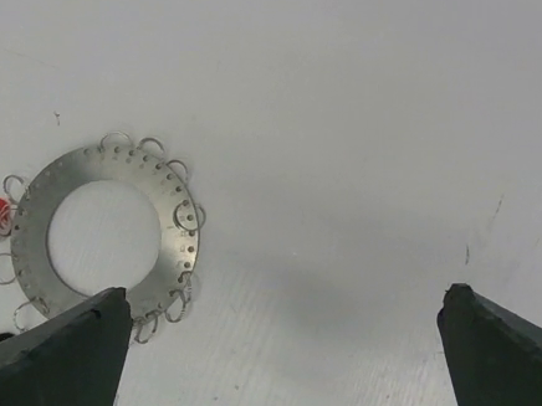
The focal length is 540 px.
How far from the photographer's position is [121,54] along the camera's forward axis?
0.420m

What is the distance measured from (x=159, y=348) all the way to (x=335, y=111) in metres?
0.212

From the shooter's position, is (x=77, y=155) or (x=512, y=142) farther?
(x=77, y=155)

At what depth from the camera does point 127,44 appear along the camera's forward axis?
1.382 ft

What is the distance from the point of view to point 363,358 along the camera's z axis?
0.360m

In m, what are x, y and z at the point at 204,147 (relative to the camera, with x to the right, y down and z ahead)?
(-0.049, -0.041, 0.400)

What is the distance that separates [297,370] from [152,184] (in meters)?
0.170

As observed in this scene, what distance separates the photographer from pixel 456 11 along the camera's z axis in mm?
399

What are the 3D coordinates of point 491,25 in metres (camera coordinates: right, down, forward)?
(0.162, -0.130, 0.394)

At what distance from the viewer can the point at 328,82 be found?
399mm

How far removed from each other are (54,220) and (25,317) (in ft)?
0.240

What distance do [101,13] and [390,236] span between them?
0.281m

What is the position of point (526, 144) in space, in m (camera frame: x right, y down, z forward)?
(0.181, -0.041, 0.375)

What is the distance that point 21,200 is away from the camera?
0.405 meters

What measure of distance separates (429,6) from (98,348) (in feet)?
1.203

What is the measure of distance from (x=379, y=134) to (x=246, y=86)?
0.105 metres

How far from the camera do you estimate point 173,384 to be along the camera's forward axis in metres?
0.370

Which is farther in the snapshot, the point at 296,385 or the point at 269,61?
the point at 269,61

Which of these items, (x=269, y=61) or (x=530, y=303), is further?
(x=269, y=61)

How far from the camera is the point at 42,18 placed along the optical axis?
433 mm

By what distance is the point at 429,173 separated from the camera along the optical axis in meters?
0.379
